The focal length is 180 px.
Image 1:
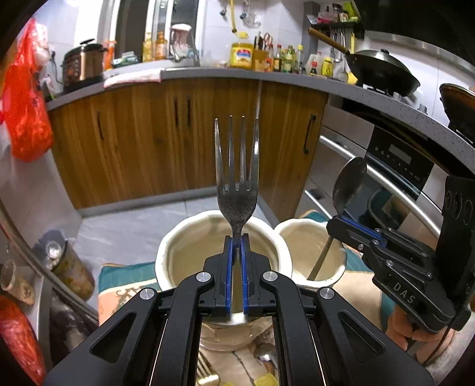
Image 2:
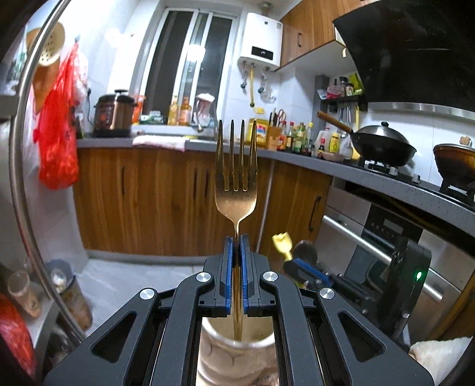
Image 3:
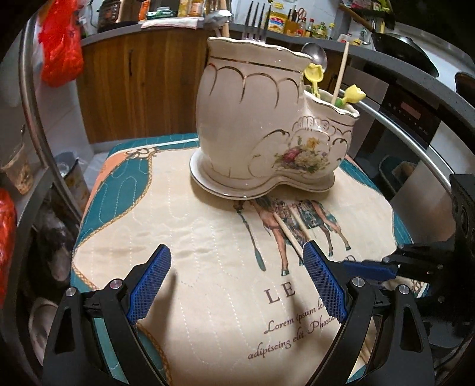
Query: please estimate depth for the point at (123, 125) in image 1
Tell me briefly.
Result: 71.2 cm from the camera.
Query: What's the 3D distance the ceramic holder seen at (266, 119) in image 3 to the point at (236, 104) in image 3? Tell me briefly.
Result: I get 2.4 cm.
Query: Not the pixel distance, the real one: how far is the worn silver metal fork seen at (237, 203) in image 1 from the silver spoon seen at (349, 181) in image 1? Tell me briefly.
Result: approx 10.1 cm
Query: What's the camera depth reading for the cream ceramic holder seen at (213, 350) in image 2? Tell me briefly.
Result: Roughly 12.3 cm.
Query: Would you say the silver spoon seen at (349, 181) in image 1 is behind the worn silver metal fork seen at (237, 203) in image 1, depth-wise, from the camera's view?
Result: yep
